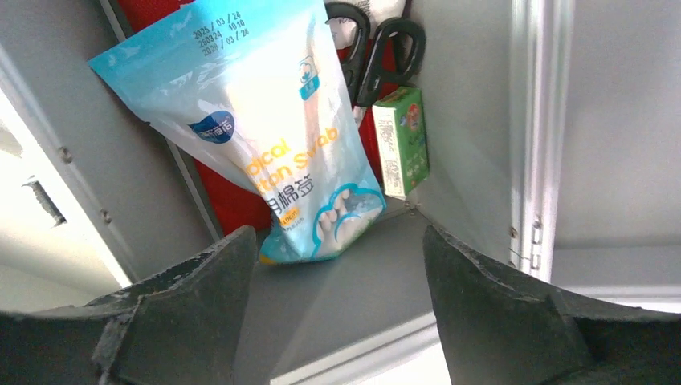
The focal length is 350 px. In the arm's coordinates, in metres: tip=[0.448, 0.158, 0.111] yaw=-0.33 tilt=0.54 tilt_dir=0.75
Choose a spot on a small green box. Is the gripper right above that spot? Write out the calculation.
Small green box: at (398, 110)
Where the gripper would land: (317, 192)
Error right in the image ~ 0.047 m
Error up in the image ~ 0.041 m
Image right, in the arm's axes = (cos(yaw), sin(yaw)) = (cos(-0.33), sin(-0.33)) = (0.946, -0.324)
Image up, in the arm's axes = (-sin(yaw), cos(yaw)) = (0.324, 0.946)
Move = error right * image right + error up * image up = 0.047 * (0.946, -0.324) + 0.041 * (0.324, 0.946) = (0.058, 0.024) m
Target = tip + move = (0.448, 0.158) + (0.058, 0.024) = (0.506, 0.182) m
Distance to move = sqrt(0.058**2 + 0.024**2) = 0.063 m
Lined up (within 0.02 m)? 0.063 >= 0.02, so no
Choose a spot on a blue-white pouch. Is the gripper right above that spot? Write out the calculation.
Blue-white pouch: at (226, 75)
Where the gripper would land: (317, 192)
Error right in the image ~ -0.038 m
Error up in the image ~ 0.063 m
Image right, in the arm's axes = (cos(yaw), sin(yaw)) = (cos(-0.33), sin(-0.33)) = (0.946, -0.324)
Image up, in the arm's axes = (-sin(yaw), cos(yaw)) = (0.324, 0.946)
Move = error right * image right + error up * image up = -0.038 * (0.946, -0.324) + 0.063 * (0.324, 0.946) = (-0.016, 0.072) m
Target = tip + move = (0.448, 0.158) + (-0.016, 0.072) = (0.432, 0.230) m
Distance to move = sqrt((-0.016)**2 + 0.072**2) = 0.074 m
Lined up (within 0.02 m)? 0.074 >= 0.02, so no
